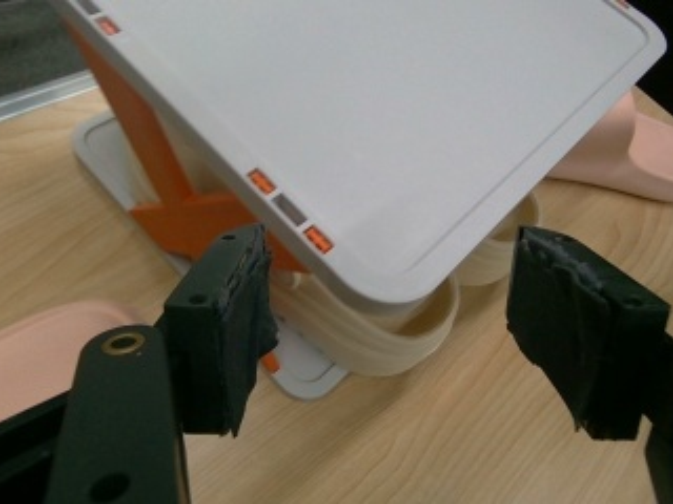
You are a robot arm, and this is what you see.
<question>Which is nearer to the camera, would you say: the spot at (491, 181) or the spot at (589, 55)? Use a full sentence.</question>
<answer>In the depth comparison of the spot at (491, 181) and the spot at (589, 55), the closer one is the spot at (491, 181).</answer>
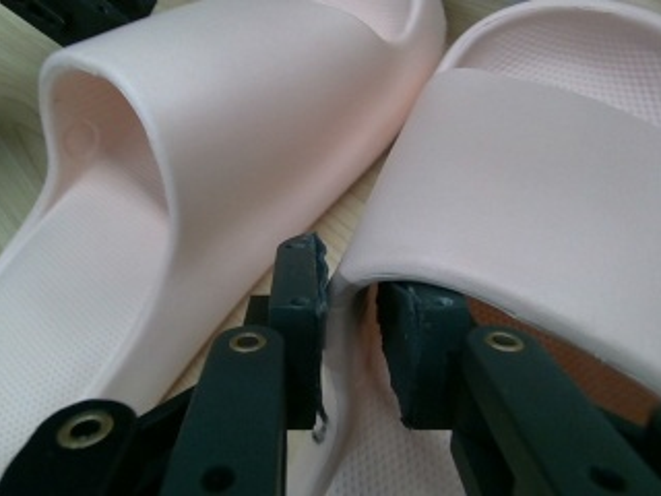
<question>Which is nearer to the camera, would you say: the spot at (434, 391) or the spot at (364, 468)? Use a full sentence.</question>
<answer>In the depth comparison of the spot at (434, 391) and the spot at (364, 468), the closer one is the spot at (434, 391).</answer>
